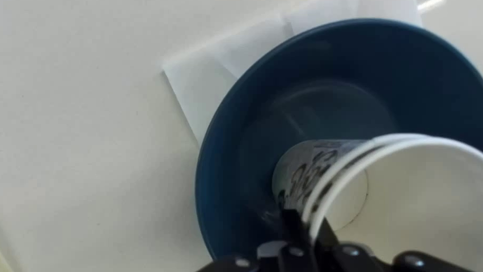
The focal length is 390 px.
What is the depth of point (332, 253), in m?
0.127
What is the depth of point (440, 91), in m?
0.225
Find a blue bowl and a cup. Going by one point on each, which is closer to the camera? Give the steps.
Blue bowl: at (366, 79), depth ≈ 25.1 cm
Cup: at (411, 192), depth ≈ 20.6 cm
Depths: 20.6 < 25.1
Closer to the camera: cup
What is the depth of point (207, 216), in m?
0.218
